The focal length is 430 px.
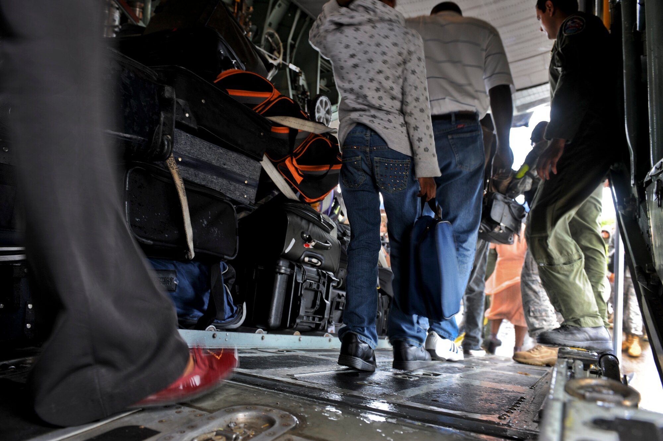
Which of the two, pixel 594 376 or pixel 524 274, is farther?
pixel 524 274

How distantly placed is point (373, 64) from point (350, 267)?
854mm

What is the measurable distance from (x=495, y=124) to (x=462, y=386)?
1542 mm

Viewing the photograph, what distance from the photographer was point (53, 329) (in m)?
0.74

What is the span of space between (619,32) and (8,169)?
257 centimetres

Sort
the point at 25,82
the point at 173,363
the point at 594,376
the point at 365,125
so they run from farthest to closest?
the point at 365,125, the point at 594,376, the point at 173,363, the point at 25,82

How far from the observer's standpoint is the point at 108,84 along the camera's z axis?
144 centimetres

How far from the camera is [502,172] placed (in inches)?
106

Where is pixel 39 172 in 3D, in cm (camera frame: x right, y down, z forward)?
(-49, -8, 72)

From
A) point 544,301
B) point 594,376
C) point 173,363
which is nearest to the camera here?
point 173,363

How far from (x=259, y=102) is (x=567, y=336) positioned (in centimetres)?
197

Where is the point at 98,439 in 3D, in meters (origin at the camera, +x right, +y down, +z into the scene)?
(-0.39, 0.36, 0.72)

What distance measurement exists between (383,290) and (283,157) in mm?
1651

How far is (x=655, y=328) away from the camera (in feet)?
4.60

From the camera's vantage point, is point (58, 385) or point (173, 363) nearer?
point (58, 385)

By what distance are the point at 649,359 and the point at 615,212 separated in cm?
354

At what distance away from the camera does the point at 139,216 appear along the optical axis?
5.34 ft

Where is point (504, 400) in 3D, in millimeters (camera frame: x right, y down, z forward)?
(506, 528, 1266)

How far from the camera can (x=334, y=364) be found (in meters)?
1.90

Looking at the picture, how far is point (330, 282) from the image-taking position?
281 centimetres

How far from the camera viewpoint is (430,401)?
115 centimetres

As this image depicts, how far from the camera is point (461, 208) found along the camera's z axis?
82.6 inches

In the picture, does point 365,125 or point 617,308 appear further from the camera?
point 617,308
